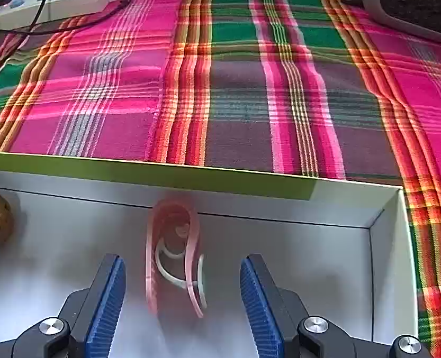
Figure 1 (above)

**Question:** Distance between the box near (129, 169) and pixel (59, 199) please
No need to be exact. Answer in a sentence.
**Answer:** It's about 6 cm.

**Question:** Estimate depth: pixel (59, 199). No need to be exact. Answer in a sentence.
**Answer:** Pixel (59, 199) sits about 16 cm away.

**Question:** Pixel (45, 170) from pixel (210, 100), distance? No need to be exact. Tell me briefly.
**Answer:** Straight line: 11 cm.

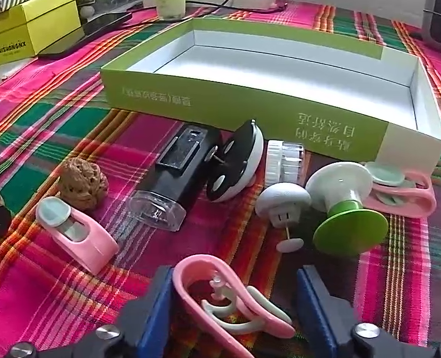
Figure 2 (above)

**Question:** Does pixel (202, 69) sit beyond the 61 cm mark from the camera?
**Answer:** No

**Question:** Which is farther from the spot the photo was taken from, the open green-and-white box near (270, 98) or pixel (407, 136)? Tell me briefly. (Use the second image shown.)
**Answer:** Looks like the open green-and-white box near (270, 98).

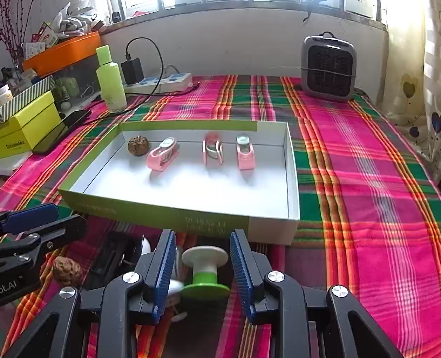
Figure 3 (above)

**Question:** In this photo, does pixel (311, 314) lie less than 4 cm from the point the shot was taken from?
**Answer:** No

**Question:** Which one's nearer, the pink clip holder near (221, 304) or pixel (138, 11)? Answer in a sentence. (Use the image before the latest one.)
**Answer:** I'd say the pink clip holder near (221, 304).

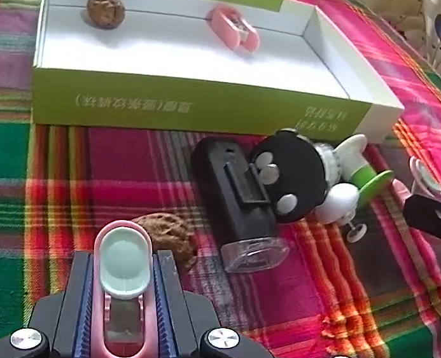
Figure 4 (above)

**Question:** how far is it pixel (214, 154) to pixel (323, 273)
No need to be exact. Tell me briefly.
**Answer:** Just about 8 cm.

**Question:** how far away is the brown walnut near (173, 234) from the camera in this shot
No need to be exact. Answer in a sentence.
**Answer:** That's 14 cm.

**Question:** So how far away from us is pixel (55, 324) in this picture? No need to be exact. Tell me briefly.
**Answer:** Depth: 8 cm.

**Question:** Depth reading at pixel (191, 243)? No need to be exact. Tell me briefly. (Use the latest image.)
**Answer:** Roughly 15 cm from the viewpoint.

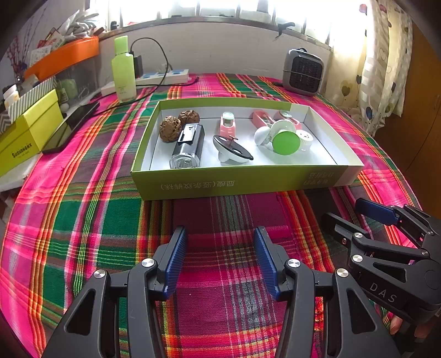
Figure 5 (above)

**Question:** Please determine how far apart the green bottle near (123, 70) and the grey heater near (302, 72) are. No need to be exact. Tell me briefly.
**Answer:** About 44 cm.

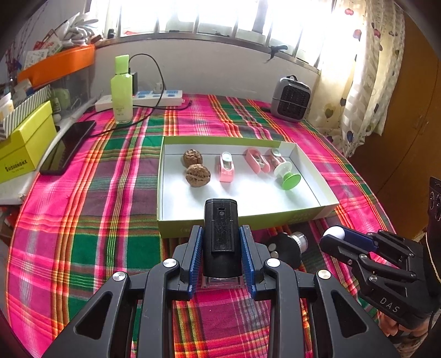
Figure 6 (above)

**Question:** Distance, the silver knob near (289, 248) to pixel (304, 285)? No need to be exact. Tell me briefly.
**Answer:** Roughly 10 cm.

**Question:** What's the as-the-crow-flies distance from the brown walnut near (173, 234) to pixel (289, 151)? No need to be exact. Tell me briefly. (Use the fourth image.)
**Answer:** Best guess: 8 cm.

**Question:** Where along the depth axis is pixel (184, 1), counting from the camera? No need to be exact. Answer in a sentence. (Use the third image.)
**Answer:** I'd say 50 cm.

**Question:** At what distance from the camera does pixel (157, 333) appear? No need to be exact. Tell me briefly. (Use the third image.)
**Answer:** Somewhere near 12 cm.

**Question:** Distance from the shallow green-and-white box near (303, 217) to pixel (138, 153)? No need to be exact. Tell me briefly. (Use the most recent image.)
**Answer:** Best guess: 26 cm.

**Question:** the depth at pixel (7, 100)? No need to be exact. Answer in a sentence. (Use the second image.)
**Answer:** Its depth is about 29 cm.

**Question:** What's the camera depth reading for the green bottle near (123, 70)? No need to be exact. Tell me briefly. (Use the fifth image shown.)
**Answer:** 24 cm.

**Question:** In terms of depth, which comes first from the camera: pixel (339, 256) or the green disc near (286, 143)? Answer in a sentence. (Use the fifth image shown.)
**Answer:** Pixel (339, 256) sits closer.

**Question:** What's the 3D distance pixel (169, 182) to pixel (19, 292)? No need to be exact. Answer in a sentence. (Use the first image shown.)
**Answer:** The distance is about 9 cm.

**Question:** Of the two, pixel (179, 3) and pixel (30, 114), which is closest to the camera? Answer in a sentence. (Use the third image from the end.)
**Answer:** That's pixel (30, 114).

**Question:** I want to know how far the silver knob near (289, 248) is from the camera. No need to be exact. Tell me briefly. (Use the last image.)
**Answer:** Depth: 16 cm.

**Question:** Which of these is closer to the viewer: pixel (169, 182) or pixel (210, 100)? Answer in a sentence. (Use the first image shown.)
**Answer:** I'd say pixel (169, 182).

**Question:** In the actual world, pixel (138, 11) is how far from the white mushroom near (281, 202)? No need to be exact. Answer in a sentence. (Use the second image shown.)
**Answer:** They're about 56 cm apart.

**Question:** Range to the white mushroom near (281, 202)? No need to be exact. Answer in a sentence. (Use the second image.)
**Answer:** I'd estimate 13 cm.

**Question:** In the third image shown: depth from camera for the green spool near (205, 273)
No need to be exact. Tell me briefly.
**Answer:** Roughly 14 cm from the viewpoint.

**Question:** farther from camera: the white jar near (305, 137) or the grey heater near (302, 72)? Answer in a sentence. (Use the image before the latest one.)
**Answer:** I'd go with the grey heater.

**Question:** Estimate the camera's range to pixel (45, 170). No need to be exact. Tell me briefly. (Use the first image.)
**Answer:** About 14 cm from the camera.

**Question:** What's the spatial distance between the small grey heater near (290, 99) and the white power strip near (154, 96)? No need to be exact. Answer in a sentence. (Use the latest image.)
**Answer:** I'd say 39 cm.

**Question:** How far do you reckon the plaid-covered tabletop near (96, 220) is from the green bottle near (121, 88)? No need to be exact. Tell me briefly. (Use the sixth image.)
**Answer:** Looks like 26 cm.

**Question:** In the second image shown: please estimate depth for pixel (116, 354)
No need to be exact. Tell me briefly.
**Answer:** Estimated at 7 cm.

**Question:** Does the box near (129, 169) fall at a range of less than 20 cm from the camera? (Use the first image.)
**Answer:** Yes

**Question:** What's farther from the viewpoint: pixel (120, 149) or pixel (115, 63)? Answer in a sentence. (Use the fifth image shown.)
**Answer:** Pixel (115, 63) is the farther one.

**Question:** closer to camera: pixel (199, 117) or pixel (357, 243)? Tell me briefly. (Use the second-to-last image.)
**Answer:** pixel (357, 243)

